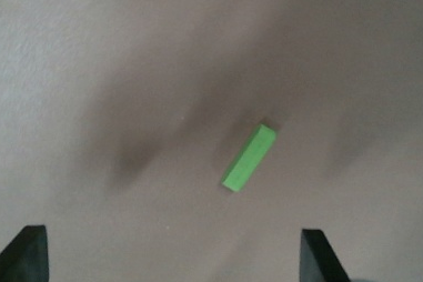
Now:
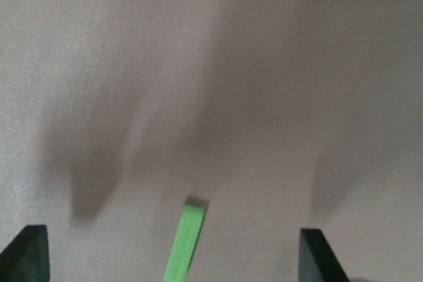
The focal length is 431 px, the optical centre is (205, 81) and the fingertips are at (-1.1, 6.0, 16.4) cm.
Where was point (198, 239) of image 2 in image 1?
[266, 154]
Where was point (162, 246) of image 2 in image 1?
[229, 154]
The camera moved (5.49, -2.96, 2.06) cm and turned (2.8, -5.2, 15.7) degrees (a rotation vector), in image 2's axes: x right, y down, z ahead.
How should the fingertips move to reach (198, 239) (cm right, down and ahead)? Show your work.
In image 1: (266, 154)
Lens distortion: small
With the camera's turn undone = (266, 154) rotated by (-2.8, 5.2, -15.7) degrees = (328, 152)
Disparity in x = 328 − 198 = 130 px
Pixels from centre = 328 − 205 = 123 px
Depth = (focal length × move right − pixels from centre × move ahead) ÷ disparity = (431 × 5.49 − 123 × 2.06) ÷ 130 = (2366.19 − 253.38) ÷ 130 = 2112.81 ÷ 130 = 16.3 cm
Right of the camera = (x − centre x) × depth ÷ focal length = (198 − 205) × 16.3 ÷ 431 = -0.3 cm
Down from the camera = (y − centre y) × depth ÷ focal length = (239 − 81) × 16.3 ÷ 431 = 6.0 cm
Offset = (right, down, depth) − fingertips = (-0.3, 6.0, 16.3) − (-1.1, 6.0, 16.4) = (0.8, 0.0, -0.1) cm
Between the fingers? yes
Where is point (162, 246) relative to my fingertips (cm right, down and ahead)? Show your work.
In image 1: (229, 154)
Lens distortion: small
With the camera's turn undone = (229, 154) rotated by (-2.8, 5.2, -15.7) degrees = (291, 162)
Disparity in x = 291 − 162 = 129 px
Pixels from centre = 291 − 205 = 86 px
Depth = (focal length × move right − pixels from centre × move ahead) ÷ disparity = (431 × 5.49 − 86 × 2.06) ÷ 129 = (2366.19 − 177.16) ÷ 129 = 2189.03 ÷ 129 = 17.0 cm
Right of the camera = (x − centre x) × depth ÷ focal length = (162 − 205) × 17.0 ÷ 431 = -1.7 cm
Down from the camera = (y − centre y) × depth ÷ focal length = (246 − 81) × 17.0 ÷ 431 = 6.5 cm
Offset = (right, down, depth) − fingertips = (-1.7, 6.5, 17.0) − (-1.1, 6.0, 16.4) = (-0.6, 0.5, 0.6) cm
Between the fingers? maybe
